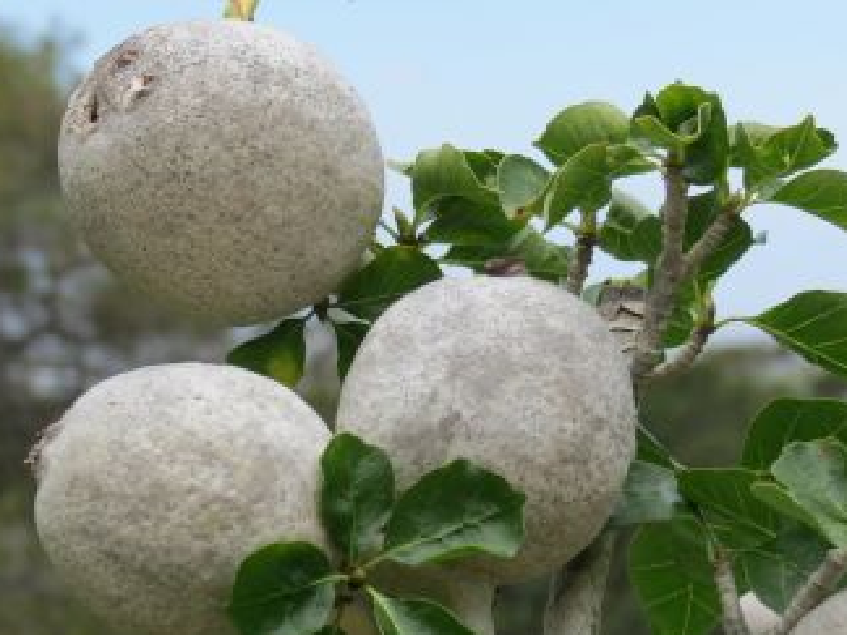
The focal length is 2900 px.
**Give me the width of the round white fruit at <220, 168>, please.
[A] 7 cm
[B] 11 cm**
A

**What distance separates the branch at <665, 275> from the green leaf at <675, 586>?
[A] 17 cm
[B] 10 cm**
B

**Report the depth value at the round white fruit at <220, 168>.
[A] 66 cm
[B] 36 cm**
A

